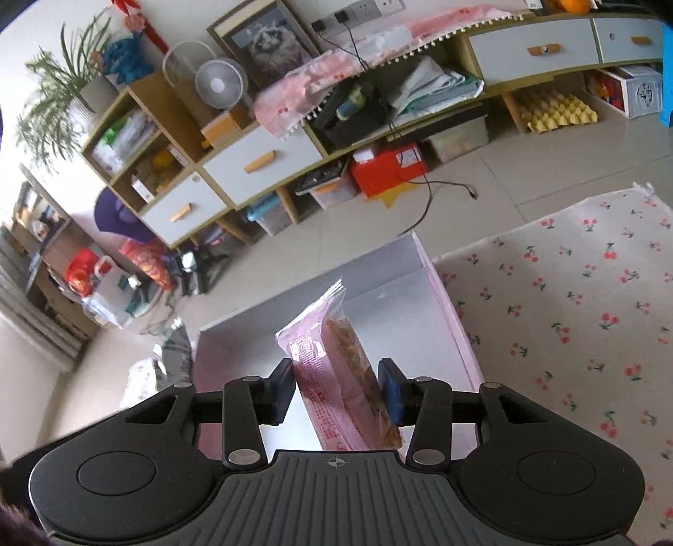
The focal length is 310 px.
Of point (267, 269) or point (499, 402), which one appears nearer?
point (499, 402)

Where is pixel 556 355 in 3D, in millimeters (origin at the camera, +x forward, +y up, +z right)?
(175, -46, 151)

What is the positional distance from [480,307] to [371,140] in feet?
2.513

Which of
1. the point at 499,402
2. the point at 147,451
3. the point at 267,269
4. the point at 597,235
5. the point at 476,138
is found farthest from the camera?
the point at 267,269

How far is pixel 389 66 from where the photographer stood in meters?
0.765

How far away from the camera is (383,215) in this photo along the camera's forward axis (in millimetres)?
909

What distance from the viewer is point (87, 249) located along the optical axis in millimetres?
1353

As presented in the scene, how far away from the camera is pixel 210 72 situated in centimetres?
76.6

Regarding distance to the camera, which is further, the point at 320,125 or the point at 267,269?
the point at 267,269

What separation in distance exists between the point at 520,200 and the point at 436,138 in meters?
0.337

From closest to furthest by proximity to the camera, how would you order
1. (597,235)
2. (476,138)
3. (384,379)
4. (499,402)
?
(499,402), (384,379), (597,235), (476,138)

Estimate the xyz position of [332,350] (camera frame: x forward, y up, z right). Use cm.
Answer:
(12.0, -2.4, -0.2)

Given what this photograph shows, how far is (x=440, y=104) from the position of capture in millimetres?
724

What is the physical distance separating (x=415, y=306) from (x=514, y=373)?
103 mm

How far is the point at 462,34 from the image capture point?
575 mm

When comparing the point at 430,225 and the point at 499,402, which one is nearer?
the point at 499,402

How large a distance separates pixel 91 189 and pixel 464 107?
170.7 centimetres

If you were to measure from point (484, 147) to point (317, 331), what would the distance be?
1007 millimetres

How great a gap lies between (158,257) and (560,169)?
5.178 ft

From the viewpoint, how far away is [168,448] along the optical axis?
54mm

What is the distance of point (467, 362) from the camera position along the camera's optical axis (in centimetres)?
19.7

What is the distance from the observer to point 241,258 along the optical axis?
3.931ft

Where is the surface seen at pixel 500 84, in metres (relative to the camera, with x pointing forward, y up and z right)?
(0.668, 0.589, 0.466)
